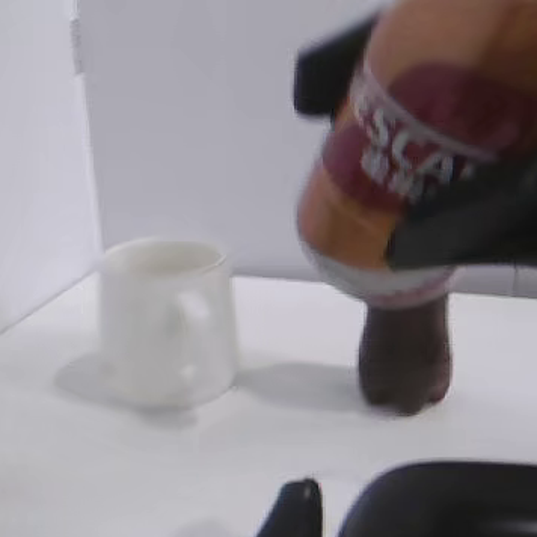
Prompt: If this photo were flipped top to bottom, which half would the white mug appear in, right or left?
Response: left

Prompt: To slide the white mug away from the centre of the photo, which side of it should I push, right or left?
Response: right

